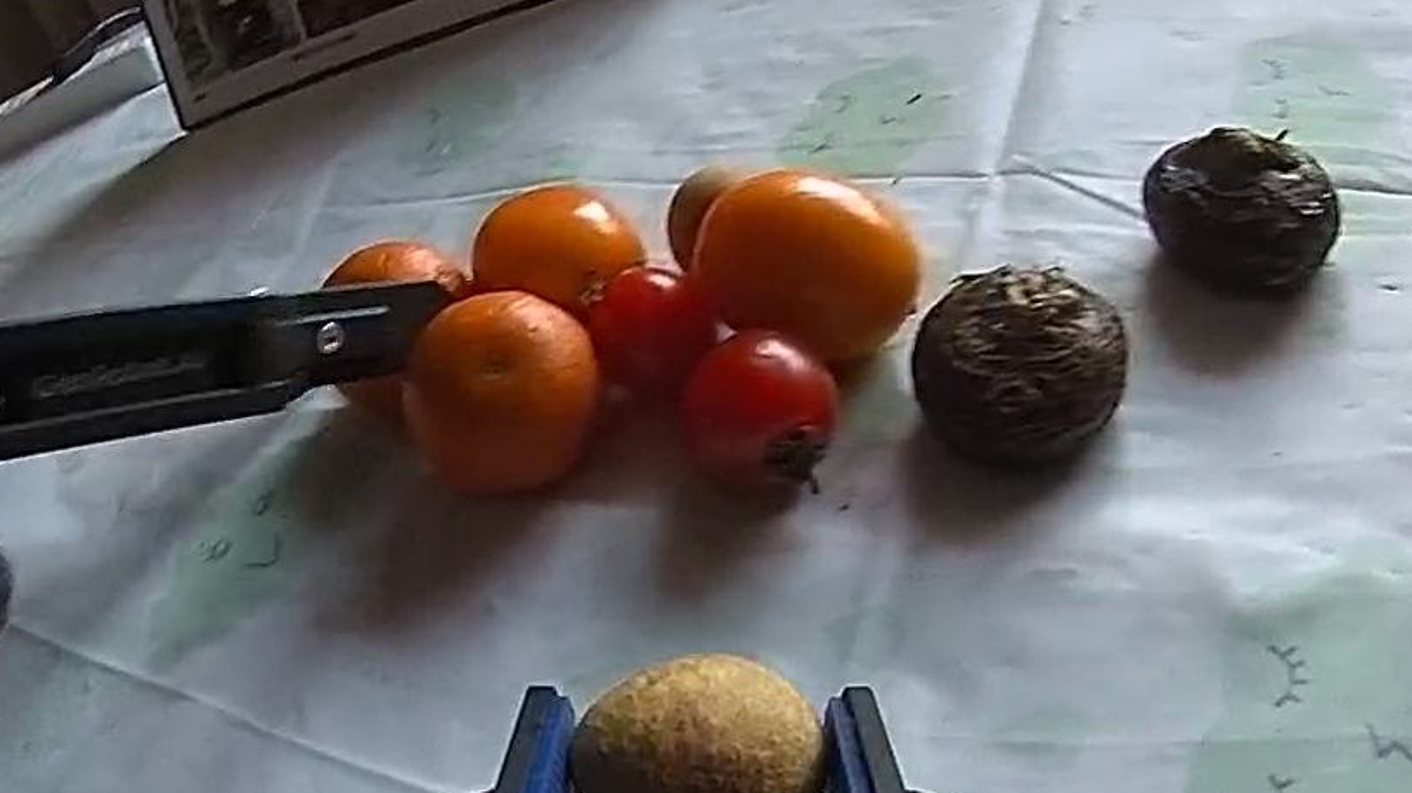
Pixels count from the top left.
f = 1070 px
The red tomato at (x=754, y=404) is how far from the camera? 18.1 centimeters.
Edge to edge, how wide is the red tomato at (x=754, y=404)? 2.7 centimeters.
